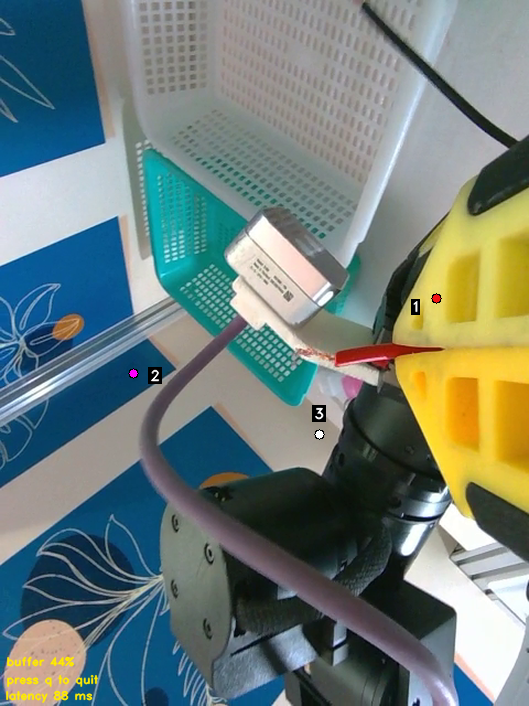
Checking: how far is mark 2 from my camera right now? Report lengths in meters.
Approximately 0.87 meters.

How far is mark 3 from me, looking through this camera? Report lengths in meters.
Approximately 0.85 meters.

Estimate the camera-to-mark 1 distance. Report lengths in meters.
Approximately 0.07 meters.

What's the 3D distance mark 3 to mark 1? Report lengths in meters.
Approximately 0.80 meters.

